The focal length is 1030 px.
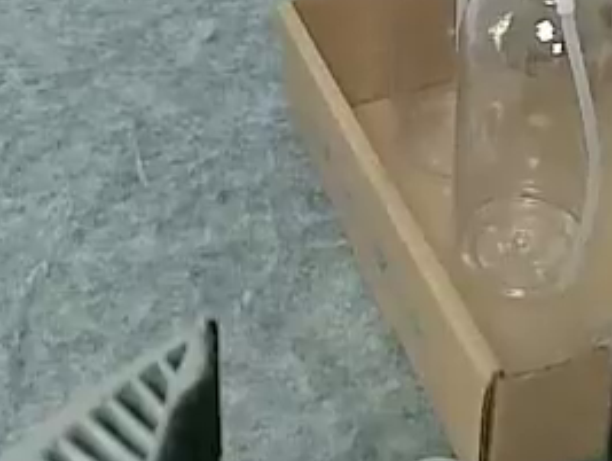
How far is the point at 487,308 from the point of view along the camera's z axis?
33.1cm

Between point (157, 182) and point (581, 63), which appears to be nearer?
point (581, 63)

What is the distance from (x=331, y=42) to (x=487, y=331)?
13.0 cm

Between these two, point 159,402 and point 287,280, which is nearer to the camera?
point 159,402

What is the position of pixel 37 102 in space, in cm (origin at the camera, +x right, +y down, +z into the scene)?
(-11.5, -5.5, 44.4)

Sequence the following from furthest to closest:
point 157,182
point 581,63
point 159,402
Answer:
point 157,182, point 581,63, point 159,402

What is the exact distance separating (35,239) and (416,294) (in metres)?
0.171

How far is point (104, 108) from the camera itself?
0.437 m

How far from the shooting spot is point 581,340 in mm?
320

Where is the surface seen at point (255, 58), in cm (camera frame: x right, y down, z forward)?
(-2.2, -7.5, 45.0)

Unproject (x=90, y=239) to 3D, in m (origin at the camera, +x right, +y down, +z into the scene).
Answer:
(-0.080, 0.003, 0.386)

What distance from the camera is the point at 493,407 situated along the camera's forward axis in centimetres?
24.7

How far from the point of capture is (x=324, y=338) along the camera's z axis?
33.7 centimetres

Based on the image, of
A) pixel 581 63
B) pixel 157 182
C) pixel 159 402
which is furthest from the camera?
pixel 157 182

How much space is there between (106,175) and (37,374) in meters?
0.094

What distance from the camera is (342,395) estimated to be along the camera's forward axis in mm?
319

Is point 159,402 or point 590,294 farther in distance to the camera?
point 590,294

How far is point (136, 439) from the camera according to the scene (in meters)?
0.103

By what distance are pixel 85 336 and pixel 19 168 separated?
96 mm

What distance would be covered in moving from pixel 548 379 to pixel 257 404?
10.5 centimetres

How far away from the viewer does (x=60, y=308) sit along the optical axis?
365 millimetres

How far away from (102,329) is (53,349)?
0.017m

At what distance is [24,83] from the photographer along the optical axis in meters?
0.453
